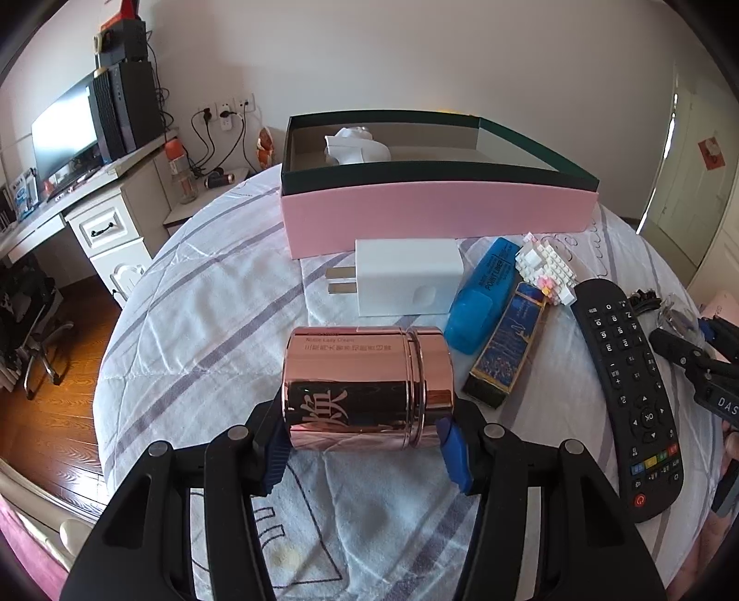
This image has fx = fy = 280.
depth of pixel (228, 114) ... 894 millimeters
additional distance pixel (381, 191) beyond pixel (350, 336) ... 75 millimeters
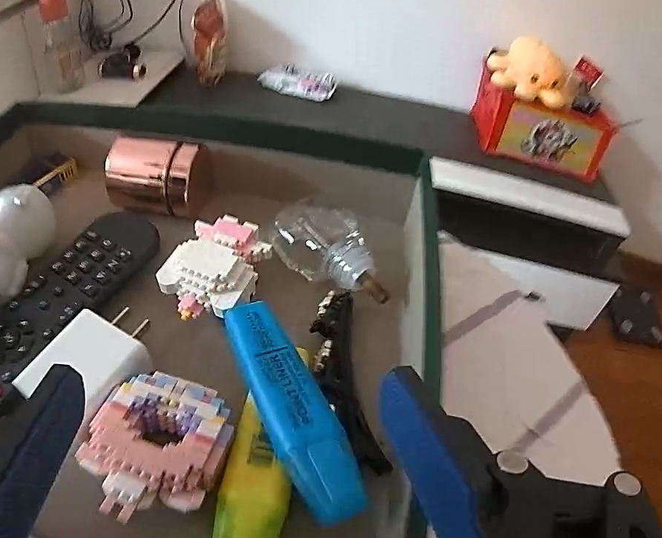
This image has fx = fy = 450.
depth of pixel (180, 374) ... 192 millimeters
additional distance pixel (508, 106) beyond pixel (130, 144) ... 670 millimeters
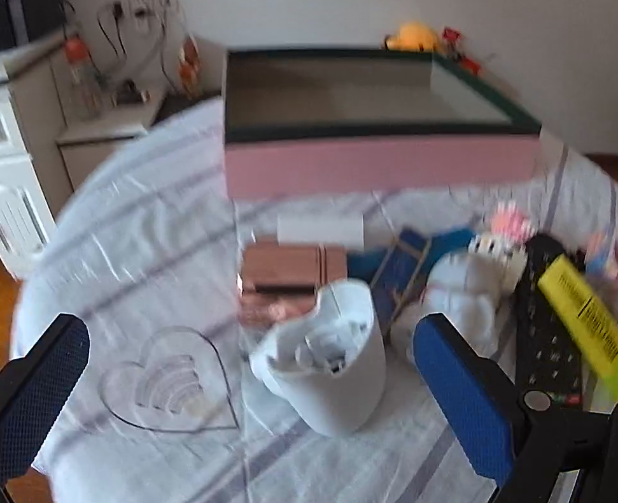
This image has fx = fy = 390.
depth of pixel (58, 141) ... 942 millimeters
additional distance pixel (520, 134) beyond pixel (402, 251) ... 75 millimeters
